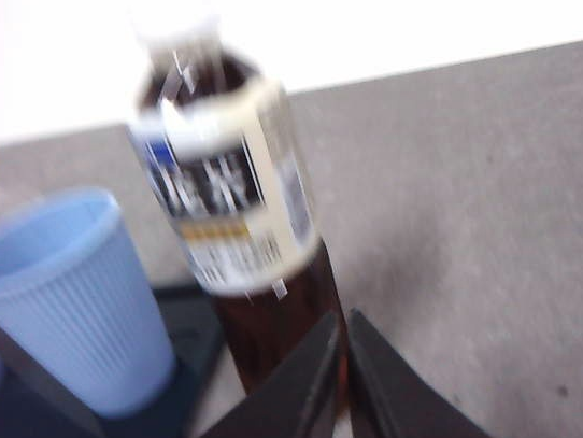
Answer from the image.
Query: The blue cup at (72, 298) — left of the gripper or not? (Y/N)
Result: Y.
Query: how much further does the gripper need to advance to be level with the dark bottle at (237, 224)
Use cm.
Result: 6.8 cm.
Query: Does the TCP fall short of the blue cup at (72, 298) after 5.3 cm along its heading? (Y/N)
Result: Y.
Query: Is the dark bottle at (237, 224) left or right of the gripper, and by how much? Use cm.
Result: Left 4.0 cm.
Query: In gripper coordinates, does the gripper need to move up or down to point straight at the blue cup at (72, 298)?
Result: Down.
